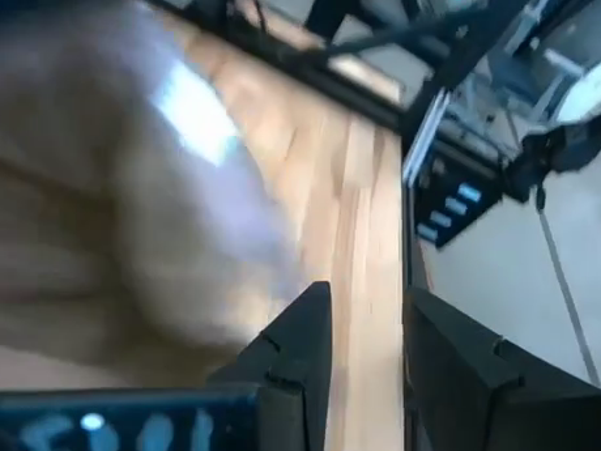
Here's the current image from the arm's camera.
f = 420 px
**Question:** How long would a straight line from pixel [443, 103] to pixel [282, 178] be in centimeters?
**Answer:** 31.6

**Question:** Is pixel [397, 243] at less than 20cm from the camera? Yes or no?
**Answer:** no

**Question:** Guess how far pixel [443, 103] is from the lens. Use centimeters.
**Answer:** 66.7

